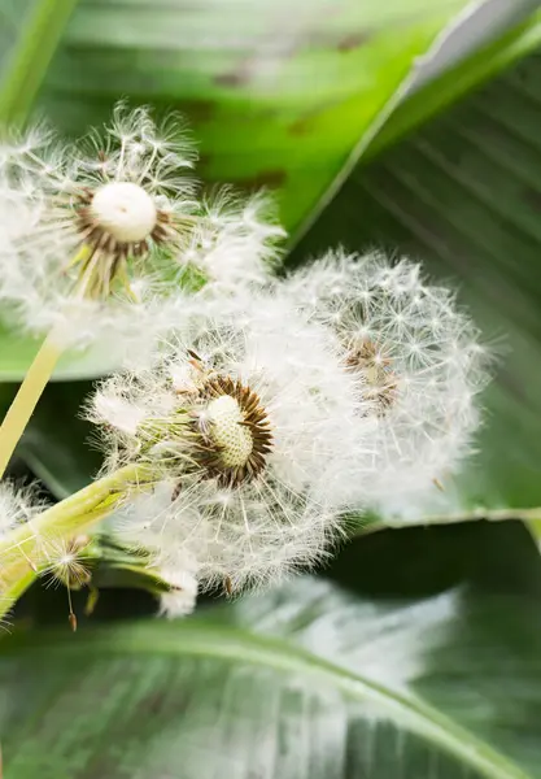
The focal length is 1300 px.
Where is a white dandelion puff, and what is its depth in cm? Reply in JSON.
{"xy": [236, 447], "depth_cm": 19.1}
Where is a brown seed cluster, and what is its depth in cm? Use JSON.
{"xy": [248, 421], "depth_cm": 19.5}
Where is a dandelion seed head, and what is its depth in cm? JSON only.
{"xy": [402, 368], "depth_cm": 23.1}
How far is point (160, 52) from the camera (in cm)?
24.3
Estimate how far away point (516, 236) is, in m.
0.263
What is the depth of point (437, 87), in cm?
26.6
